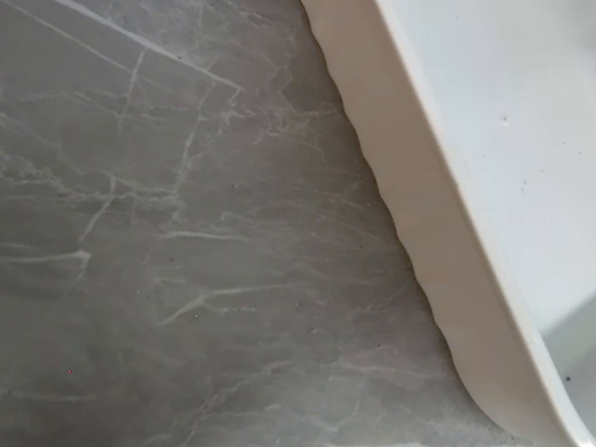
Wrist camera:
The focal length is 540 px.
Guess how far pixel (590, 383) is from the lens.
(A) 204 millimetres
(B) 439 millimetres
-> (A) 204 millimetres
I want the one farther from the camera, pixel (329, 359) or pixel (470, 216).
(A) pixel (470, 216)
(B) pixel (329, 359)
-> (B) pixel (329, 359)
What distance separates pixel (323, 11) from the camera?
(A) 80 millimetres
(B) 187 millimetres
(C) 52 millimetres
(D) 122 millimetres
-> (B) 187 millimetres
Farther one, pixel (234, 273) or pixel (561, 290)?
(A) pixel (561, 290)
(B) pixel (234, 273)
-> (A) pixel (561, 290)
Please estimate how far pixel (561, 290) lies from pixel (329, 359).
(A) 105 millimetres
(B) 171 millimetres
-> (A) 105 millimetres
